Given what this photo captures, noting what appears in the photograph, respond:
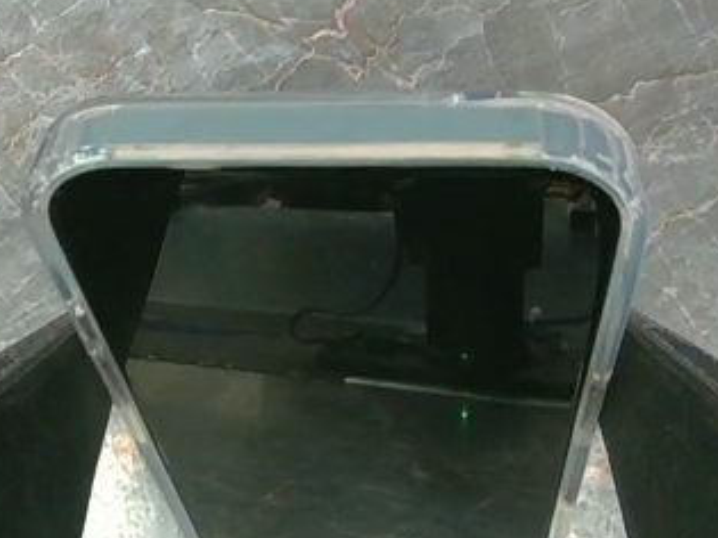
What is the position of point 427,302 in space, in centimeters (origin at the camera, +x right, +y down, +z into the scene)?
(0.9, 0.4, 11.8)

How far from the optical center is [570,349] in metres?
0.12

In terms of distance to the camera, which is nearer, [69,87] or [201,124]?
[201,124]

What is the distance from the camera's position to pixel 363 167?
98 millimetres

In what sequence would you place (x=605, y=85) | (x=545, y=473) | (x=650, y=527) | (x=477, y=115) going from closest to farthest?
1. (x=477, y=115)
2. (x=650, y=527)
3. (x=545, y=473)
4. (x=605, y=85)

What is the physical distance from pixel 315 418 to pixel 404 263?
0.04 meters

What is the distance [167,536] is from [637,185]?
0.772 feet

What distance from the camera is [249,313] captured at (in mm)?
123

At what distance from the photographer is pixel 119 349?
0.13m

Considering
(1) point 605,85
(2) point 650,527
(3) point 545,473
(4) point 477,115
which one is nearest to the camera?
(4) point 477,115

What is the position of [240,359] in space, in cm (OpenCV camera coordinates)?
(-1.7, 1.3, 13.1)

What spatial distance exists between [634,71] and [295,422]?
18.9 centimetres

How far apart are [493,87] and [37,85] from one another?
15.3cm

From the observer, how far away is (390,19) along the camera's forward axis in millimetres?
288

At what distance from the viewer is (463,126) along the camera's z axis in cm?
9.7

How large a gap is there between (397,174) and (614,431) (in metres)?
0.06

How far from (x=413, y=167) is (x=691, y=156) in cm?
20.8

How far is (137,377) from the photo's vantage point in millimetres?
135

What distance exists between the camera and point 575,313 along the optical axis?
11.7 cm

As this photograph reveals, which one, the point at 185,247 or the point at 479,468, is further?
the point at 479,468

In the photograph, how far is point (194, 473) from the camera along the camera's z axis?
15.9cm

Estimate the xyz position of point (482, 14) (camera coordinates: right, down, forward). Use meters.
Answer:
(0.040, -0.083, 0.286)
